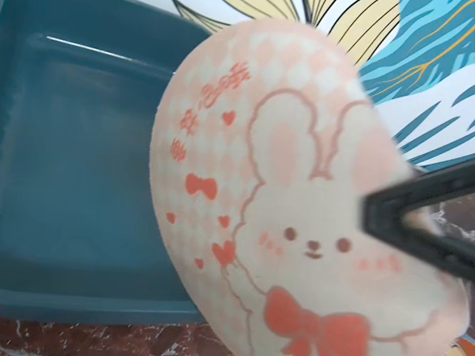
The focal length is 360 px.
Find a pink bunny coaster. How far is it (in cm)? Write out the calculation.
Location: (273, 146)
Edges: (180, 276), (406, 162)
Size in pixels = √((406 − 180)² + (276 − 162)²) = 253 px
Real size ≈ 12.8 cm
Distance = focal length × real size ÷ size in pixels = 360 × 12.8 ÷ 253 = 18.2 cm
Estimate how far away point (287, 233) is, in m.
0.165
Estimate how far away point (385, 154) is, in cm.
14.4
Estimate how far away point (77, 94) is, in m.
0.409
